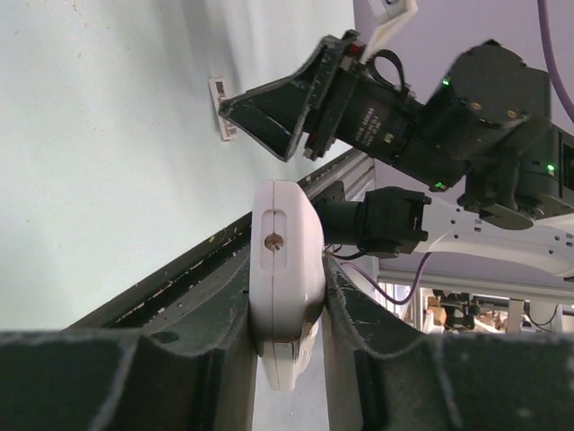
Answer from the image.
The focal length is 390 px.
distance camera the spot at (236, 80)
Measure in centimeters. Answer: 38.6 centimeters
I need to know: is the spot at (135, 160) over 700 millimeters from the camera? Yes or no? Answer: no
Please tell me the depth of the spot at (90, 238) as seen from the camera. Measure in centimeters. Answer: 25.4 centimeters
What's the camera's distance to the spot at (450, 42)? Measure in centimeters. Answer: 65.4 centimeters
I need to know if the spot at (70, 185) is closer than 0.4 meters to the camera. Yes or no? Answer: yes
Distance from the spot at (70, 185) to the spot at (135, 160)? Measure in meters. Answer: 0.053 meters
